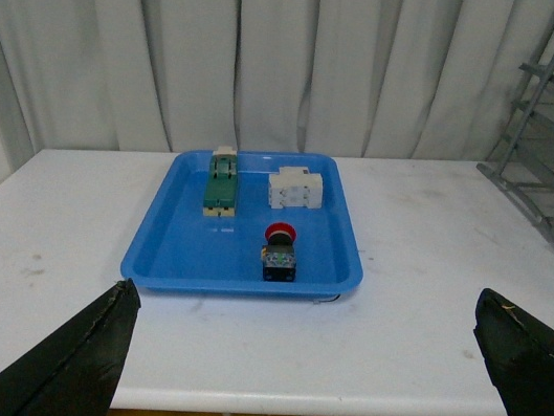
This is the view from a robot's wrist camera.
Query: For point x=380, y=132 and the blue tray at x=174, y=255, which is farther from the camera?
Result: Point x=380, y=132.
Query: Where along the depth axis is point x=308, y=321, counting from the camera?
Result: ~43.7 cm.
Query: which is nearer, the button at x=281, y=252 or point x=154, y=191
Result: The button at x=281, y=252.
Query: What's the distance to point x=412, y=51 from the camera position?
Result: ~63.7 cm.
